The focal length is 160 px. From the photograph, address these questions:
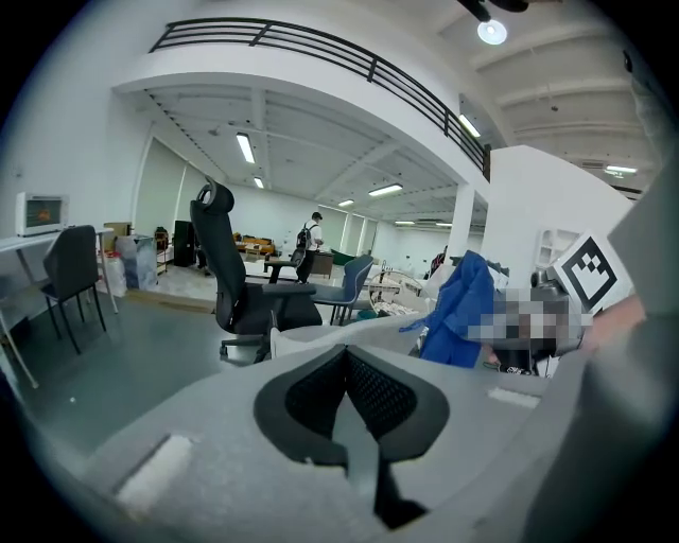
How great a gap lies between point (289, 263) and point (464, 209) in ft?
9.513

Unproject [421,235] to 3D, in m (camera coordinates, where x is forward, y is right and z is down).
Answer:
(5.188, 2.796, -1.152)

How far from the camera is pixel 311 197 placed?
17.364 ft

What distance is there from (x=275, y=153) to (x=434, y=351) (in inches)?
167.20

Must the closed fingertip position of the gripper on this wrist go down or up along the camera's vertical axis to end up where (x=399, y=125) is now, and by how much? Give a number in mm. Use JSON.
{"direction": "up", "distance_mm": 1719}

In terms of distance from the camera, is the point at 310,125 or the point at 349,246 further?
the point at 349,246

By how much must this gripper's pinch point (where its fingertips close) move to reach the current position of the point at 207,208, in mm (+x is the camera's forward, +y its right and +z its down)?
(449, -592, -319)

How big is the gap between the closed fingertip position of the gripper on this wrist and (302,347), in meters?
0.269

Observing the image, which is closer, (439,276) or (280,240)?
(439,276)

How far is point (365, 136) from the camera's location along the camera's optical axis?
6.733 ft

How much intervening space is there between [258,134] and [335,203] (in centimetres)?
343.7

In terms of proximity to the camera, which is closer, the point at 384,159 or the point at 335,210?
the point at 384,159

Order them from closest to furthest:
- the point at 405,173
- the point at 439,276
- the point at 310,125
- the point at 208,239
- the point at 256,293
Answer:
the point at 208,239
the point at 256,293
the point at 439,276
the point at 310,125
the point at 405,173

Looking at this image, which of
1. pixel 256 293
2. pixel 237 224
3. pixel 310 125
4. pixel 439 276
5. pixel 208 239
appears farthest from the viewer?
pixel 237 224

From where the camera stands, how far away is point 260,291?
1100mm

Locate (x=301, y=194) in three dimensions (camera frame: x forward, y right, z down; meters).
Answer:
(5.170, -1.355, -2.573)

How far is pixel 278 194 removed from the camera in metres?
4.940

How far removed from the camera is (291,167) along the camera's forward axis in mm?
3686

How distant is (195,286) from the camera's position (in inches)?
84.29

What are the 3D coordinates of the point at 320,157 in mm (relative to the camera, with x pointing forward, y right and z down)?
(3020, -432, -2389)

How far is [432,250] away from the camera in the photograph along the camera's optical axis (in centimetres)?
492.4

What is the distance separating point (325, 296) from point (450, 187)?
140.62 inches

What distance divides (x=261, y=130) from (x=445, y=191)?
3757 millimetres

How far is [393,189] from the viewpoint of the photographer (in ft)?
10.601

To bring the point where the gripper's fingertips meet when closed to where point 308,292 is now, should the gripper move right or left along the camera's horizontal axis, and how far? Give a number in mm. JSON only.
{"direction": "left", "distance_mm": 152}

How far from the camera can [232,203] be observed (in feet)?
2.722

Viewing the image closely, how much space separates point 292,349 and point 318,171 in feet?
14.434
